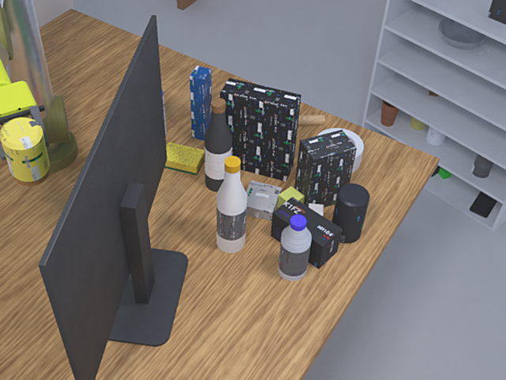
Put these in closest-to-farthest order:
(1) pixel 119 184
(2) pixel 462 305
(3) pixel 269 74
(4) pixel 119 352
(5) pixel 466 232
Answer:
(1) pixel 119 184 < (4) pixel 119 352 < (2) pixel 462 305 < (5) pixel 466 232 < (3) pixel 269 74

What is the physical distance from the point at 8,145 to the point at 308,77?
2.143 metres

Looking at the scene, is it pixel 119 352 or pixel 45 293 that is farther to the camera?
pixel 45 293

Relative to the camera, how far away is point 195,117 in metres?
1.547

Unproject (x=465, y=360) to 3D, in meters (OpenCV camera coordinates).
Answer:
(0.654, 0.525, 2.011)

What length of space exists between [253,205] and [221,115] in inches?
8.28

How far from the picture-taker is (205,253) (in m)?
1.348

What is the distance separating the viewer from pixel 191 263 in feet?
4.362

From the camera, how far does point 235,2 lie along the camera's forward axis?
345.1 centimetres

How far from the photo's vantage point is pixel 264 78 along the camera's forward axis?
2.990 metres

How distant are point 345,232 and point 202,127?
44.6 centimetres

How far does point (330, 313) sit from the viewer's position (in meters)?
1.257

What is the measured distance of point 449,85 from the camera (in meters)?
2.278

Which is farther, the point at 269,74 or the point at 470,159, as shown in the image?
the point at 269,74

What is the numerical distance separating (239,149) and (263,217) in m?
0.174

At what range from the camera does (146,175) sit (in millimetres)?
1220

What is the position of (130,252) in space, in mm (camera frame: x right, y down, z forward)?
(-214, 108, 1135)
